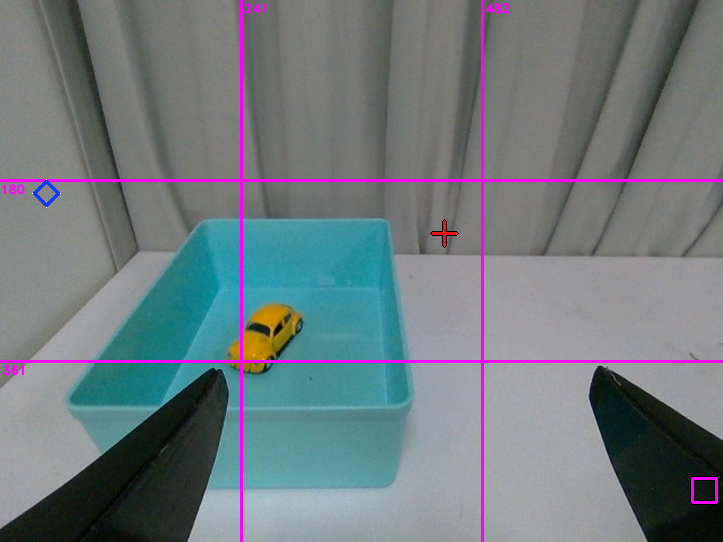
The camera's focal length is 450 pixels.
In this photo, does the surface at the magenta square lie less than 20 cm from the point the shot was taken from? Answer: yes
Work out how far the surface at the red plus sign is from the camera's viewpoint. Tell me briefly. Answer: I'd say 65.4 cm.
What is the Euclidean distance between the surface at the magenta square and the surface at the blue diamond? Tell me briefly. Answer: Roughly 62.2 cm in a straight line.
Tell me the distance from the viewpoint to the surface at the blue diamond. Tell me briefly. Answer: 51.4 cm.
